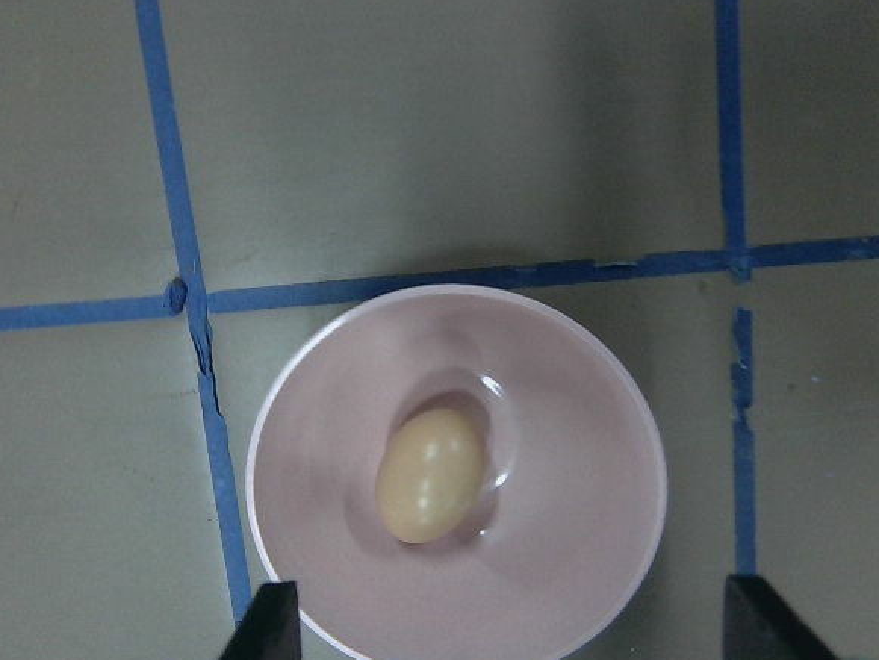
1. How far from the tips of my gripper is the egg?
4.2 in
